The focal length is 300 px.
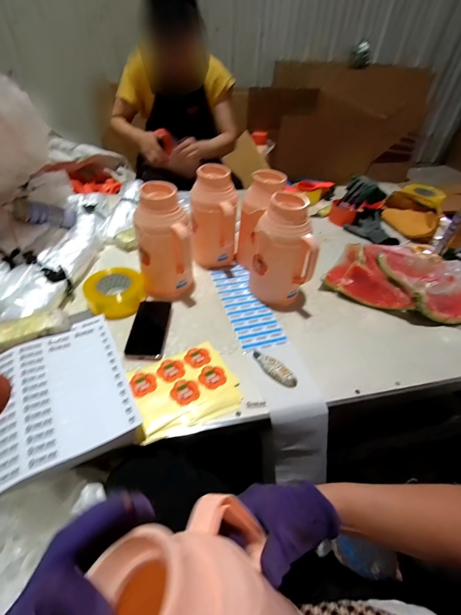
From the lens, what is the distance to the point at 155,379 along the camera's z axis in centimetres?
56.7

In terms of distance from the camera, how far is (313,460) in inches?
23.03

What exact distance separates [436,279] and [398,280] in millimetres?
91

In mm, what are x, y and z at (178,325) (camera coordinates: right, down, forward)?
(-120, 42, 677)

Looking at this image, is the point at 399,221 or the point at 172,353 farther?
the point at 399,221

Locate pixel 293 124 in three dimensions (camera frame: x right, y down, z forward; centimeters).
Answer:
(38.8, -112.5, 181.8)

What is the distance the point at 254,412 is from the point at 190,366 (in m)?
0.154

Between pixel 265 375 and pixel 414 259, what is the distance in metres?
0.504

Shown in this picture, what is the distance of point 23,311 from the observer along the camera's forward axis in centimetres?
61.0

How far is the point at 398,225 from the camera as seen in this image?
1070 mm

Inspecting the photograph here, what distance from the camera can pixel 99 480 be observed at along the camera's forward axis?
0.488m

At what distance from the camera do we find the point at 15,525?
1.600 feet

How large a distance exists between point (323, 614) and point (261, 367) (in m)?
0.351

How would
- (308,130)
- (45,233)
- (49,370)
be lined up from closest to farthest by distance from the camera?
1. (49,370)
2. (45,233)
3. (308,130)

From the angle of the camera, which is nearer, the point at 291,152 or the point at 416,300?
the point at 416,300

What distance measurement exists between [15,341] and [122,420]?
0.883ft

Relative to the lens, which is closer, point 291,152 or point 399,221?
point 399,221

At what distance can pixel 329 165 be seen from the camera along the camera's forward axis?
1913 millimetres

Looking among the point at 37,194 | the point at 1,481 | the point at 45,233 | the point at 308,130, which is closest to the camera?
the point at 1,481

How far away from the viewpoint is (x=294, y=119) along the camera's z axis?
1.801m

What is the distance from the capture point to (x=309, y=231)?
0.658 metres

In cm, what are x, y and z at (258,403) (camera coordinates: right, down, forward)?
(5.3, 17.8, 54.9)

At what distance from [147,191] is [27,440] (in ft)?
1.634
